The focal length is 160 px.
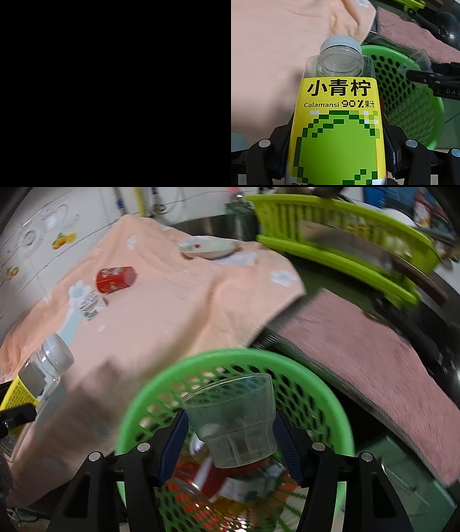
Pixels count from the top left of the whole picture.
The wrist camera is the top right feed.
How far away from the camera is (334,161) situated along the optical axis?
0.075 m

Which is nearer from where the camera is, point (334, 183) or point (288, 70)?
point (334, 183)

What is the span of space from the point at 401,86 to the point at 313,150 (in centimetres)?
38.4

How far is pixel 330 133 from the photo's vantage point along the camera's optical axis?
83 millimetres

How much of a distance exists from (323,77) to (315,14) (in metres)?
0.244

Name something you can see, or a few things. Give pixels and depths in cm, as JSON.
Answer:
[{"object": "peach towel", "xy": [272, 21], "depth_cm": 26.2}, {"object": "juice bottle", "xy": [337, 150], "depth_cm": 7.7}]

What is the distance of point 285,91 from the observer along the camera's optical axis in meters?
0.199

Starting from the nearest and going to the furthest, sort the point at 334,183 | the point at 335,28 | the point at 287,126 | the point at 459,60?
the point at 334,183, the point at 287,126, the point at 335,28, the point at 459,60

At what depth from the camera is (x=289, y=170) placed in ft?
0.236

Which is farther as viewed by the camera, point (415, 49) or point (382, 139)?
point (415, 49)

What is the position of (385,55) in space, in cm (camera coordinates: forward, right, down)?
(37.9, 9.8, -9.1)

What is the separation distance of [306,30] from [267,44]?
7.9 cm

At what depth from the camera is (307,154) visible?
77 mm

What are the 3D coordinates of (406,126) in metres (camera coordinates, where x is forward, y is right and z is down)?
(0.410, 0.166, 0.098)

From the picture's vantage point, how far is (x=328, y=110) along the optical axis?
91 mm

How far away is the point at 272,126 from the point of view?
17.0 cm

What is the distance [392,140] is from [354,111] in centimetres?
2.8

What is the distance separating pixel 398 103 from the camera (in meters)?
0.447
